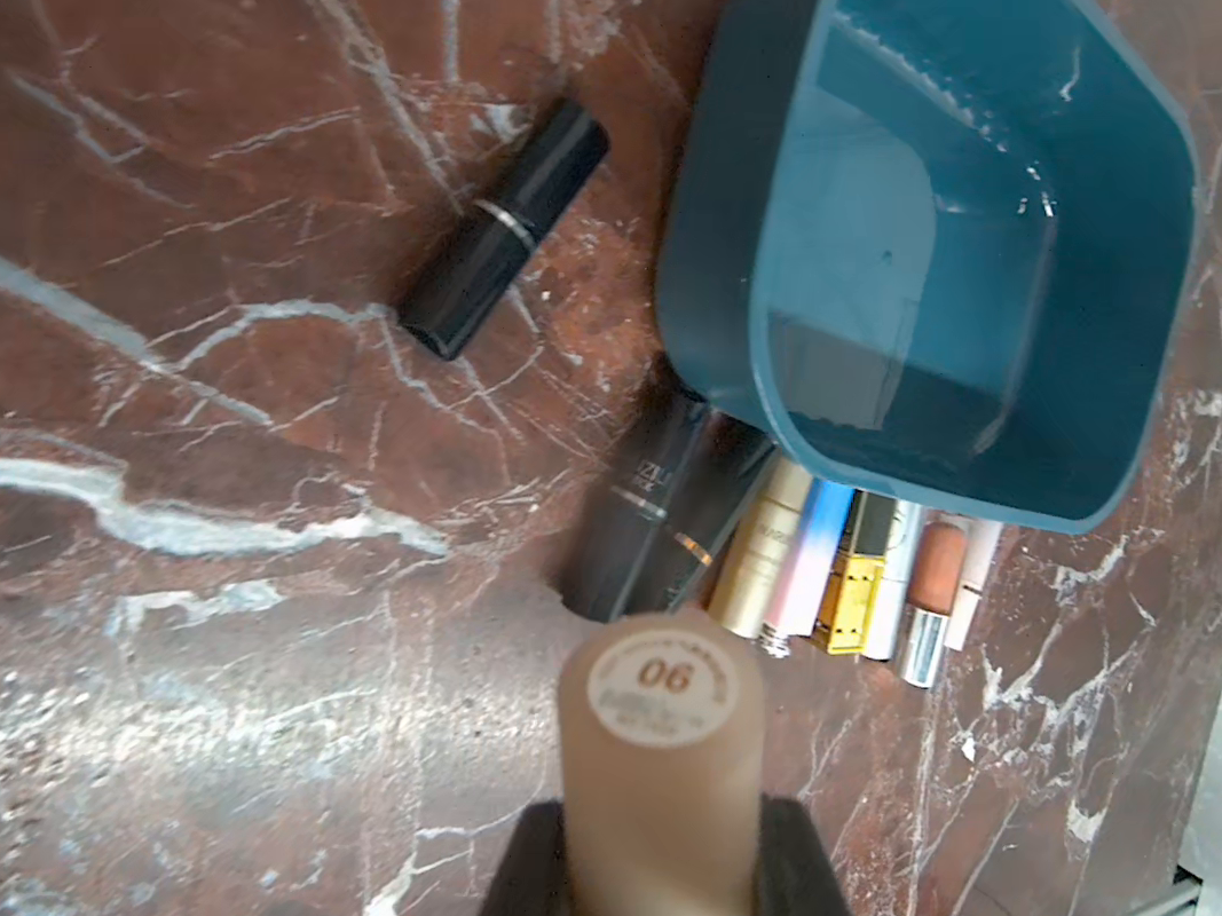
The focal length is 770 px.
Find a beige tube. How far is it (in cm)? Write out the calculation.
Position in the image: (661, 689)
Edge pixels: (567, 855), (755, 855)
Apparent size = 755 - 567 = 188 px
Physical size ≈ 1.8 cm
Distance from the camera = focal length × physical size / apparent size = 770 × 1.8 / 188 = 7.4 cm
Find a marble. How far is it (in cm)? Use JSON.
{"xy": [72, 632], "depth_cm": 17.6}
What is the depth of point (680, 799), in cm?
7.1
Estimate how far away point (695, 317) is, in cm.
22.3
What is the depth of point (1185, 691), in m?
0.61
